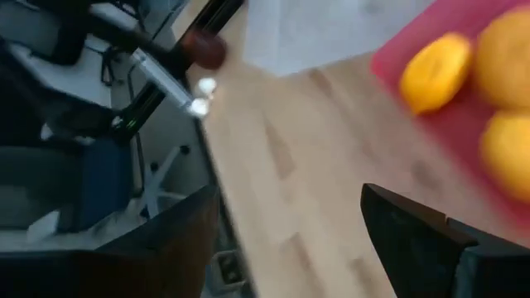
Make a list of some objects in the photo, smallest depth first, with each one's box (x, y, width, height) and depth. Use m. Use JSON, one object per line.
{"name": "yellow lemon", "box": [480, 111, 50, 92], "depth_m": 0.194}
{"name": "yellow lemon", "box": [474, 7, 56, 102], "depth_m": 0.203}
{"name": "yellow lemon", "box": [400, 33, 72, 81], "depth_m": 0.233}
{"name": "pink tray", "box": [372, 0, 158, 226], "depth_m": 0.252}
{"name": "white paper sheet", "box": [243, 0, 191, 76], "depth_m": 0.424}
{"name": "dark blue office chair", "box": [0, 41, 132, 191], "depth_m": 1.647}

